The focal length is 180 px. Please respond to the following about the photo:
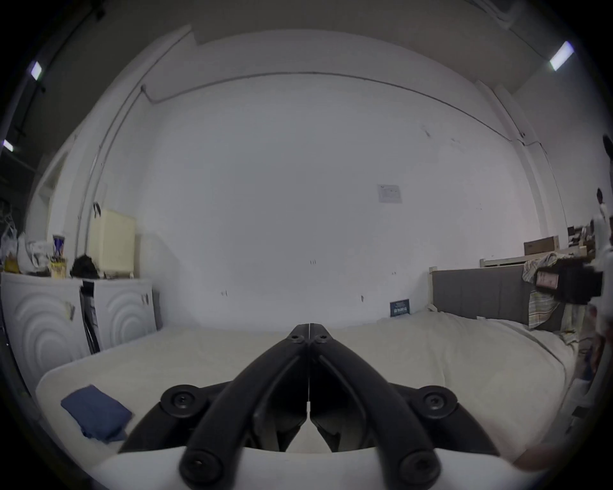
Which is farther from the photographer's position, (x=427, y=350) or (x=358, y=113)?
(x=358, y=113)

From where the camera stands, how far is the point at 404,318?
1087 mm

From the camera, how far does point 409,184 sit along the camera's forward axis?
137.5 centimetres

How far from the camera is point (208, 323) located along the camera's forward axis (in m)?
1.140

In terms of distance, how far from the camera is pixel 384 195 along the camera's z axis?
1.345m

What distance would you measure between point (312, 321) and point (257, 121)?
1769mm

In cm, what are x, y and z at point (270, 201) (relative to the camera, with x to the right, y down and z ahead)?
(-27.0, -32.6, 129.6)

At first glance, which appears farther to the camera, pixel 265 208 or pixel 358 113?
pixel 358 113

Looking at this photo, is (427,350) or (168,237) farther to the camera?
(168,237)

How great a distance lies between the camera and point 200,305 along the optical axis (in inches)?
45.64

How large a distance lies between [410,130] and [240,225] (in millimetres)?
1919

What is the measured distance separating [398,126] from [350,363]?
2.127m

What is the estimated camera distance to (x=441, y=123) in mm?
1541

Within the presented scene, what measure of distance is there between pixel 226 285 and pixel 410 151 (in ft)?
6.516

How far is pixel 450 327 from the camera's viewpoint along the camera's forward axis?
0.710 meters

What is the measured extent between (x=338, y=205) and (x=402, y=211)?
1.793ft

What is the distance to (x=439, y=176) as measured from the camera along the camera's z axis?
1.412m

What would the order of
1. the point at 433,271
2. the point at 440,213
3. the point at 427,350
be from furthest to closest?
the point at 440,213 → the point at 433,271 → the point at 427,350

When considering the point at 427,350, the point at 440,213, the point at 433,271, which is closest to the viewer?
the point at 427,350

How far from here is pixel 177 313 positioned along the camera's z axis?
3.726 ft

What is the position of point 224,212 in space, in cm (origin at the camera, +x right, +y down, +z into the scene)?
(-62.4, -25.0, 126.9)

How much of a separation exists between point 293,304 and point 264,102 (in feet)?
6.276

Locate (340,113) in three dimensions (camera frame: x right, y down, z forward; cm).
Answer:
(33.0, -129.5, 145.0)
